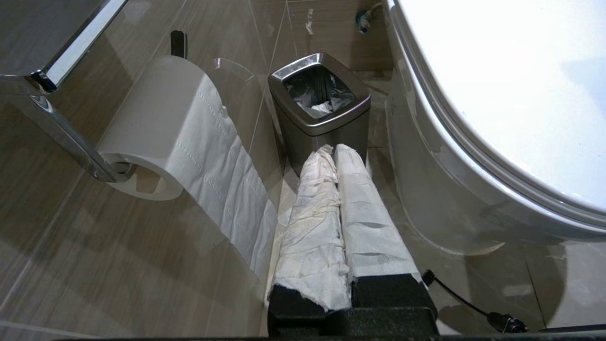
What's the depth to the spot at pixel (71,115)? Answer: 0.236 m
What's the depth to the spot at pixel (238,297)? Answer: 0.590 m
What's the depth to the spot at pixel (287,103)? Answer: 0.708 m
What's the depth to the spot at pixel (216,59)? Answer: 0.476 m
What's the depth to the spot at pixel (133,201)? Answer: 0.309 m
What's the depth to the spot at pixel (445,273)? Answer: 0.731 m
